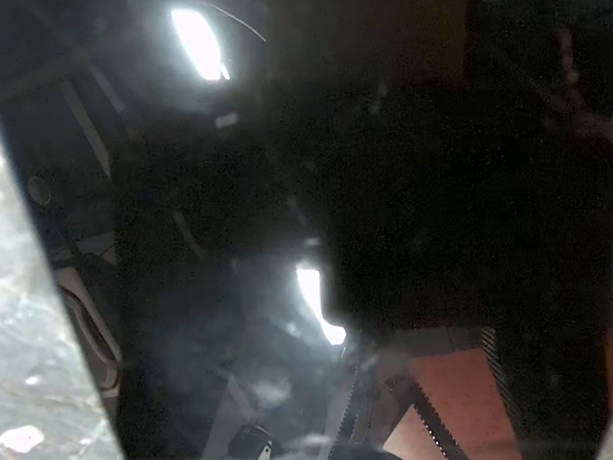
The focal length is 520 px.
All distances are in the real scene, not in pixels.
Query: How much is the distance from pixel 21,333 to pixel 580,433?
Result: ~88 millimetres.
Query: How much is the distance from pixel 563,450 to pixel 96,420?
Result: ~83 millimetres.
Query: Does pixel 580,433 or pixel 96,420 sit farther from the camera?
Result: Pixel 96,420.
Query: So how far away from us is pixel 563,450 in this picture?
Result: ~80 millimetres.
